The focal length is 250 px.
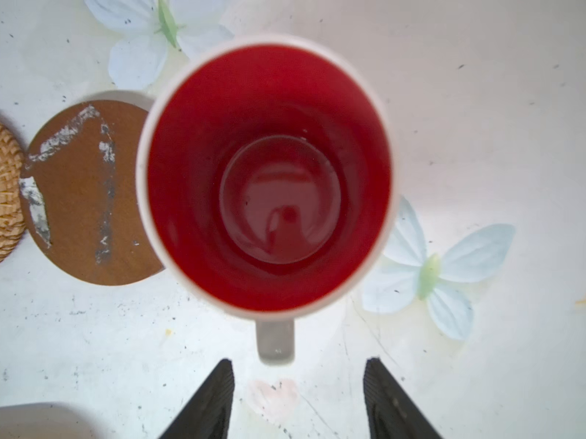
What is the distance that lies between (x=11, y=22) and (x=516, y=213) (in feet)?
1.189

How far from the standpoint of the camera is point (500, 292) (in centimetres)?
17.4

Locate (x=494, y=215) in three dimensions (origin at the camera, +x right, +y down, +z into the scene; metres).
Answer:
(0.145, -0.002, 0.174)

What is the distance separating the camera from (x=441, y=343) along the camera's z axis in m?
0.173

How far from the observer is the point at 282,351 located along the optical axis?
0.099 meters

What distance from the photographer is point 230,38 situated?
0.173m

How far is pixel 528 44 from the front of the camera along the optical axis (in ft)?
0.573

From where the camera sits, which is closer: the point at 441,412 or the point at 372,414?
the point at 372,414

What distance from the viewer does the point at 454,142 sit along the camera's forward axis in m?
0.174

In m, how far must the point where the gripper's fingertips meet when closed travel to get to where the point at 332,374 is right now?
0.098

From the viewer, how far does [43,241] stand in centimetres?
15.9

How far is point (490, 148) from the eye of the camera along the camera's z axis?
17.4cm

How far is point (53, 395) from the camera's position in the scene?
170 millimetres

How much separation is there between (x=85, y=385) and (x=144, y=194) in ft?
0.584

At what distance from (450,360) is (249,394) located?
148mm

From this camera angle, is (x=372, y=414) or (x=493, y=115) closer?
(x=372, y=414)

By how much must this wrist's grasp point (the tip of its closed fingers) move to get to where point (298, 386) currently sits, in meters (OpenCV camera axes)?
(0.003, 0.057, 0.080)

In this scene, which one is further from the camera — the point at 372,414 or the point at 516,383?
the point at 516,383

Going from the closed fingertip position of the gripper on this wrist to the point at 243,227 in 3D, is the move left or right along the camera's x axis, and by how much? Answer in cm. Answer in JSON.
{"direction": "left", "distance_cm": 3.3}

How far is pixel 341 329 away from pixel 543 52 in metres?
0.232

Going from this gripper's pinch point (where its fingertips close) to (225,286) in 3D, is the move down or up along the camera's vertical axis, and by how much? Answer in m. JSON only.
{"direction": "up", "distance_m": 0.032}

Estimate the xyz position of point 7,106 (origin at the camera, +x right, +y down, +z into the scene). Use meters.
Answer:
(-0.188, -0.070, 0.171)

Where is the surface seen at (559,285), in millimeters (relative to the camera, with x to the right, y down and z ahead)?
(197, 46, 174)

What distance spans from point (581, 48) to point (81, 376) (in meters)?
0.412

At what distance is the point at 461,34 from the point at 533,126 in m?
0.079
